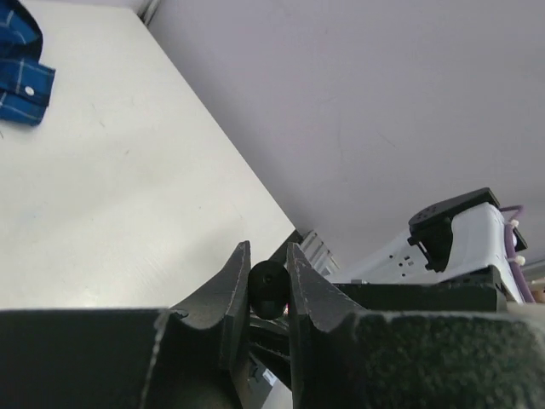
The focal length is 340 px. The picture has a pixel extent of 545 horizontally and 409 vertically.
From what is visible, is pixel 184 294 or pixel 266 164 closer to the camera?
pixel 184 294

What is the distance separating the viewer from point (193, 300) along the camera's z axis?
8.3cm

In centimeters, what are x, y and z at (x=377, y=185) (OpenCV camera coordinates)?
(24.0, -5.7, 77.6)

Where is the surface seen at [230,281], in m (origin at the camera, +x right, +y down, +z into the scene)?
(-0.013, 0.021, 0.096)

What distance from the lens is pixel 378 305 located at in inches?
6.25

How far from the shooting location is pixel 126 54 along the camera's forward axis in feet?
2.42

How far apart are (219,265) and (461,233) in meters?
0.43

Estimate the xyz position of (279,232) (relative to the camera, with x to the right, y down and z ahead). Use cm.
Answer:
(1.3, 5.5, 82.5)

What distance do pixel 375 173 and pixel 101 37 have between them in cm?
66.8

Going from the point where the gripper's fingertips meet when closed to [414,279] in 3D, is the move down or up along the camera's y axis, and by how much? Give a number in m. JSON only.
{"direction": "down", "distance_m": 0.090}

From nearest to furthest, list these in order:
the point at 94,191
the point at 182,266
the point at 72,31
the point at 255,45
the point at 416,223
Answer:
the point at 416,223
the point at 94,191
the point at 182,266
the point at 72,31
the point at 255,45

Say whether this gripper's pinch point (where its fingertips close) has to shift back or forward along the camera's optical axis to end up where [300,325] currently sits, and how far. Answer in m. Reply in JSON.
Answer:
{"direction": "back", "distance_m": 0.085}

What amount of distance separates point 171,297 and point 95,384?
57.1 centimetres

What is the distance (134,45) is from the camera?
0.77 metres

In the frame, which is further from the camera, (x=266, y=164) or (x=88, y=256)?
(x=266, y=164)

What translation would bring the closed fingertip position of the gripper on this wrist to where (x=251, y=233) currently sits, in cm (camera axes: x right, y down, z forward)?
(-4.9, 3.7, 60.7)

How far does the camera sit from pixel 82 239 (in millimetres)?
505

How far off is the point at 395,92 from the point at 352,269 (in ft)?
1.24

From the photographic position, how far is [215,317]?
0.225 ft

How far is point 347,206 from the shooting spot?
2.739ft

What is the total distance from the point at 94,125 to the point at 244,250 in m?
0.60

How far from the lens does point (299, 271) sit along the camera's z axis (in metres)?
0.10

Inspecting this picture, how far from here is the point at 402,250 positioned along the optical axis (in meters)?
0.50

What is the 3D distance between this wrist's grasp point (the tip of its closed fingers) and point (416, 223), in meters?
0.40

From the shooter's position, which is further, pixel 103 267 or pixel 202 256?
pixel 202 256

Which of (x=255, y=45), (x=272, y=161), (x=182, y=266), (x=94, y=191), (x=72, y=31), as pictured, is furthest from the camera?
(x=272, y=161)

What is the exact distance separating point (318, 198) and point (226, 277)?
0.78 metres
